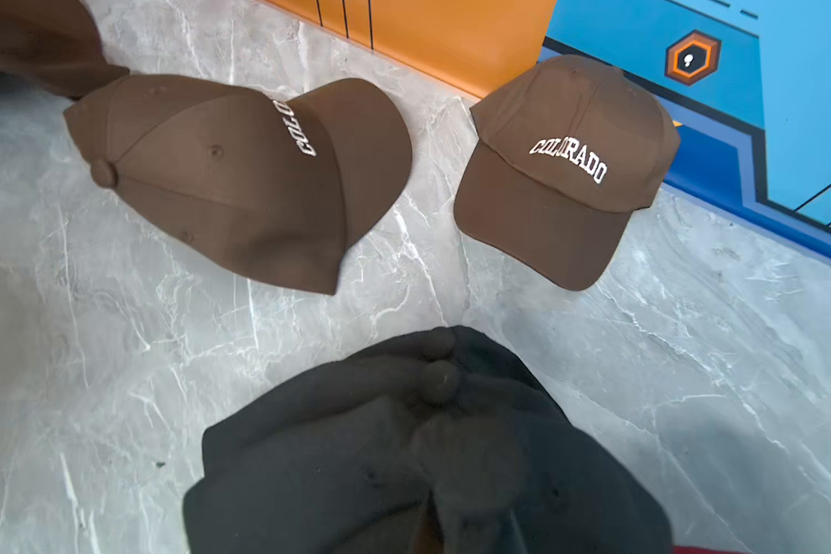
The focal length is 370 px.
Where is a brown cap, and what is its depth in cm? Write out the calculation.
Location: (576, 149)
Edge pixels: (507, 253), (611, 67)
Apparent span = √((611 − 507)² + (253 − 67)²) = 213 px
True span ≈ 18.6 cm
Depth = focal length × true span ÷ apparent span = 370 × 18.6 ÷ 213 = 32.3 cm
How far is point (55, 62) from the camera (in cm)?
31.0
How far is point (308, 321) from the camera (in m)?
0.28
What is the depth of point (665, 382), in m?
0.31
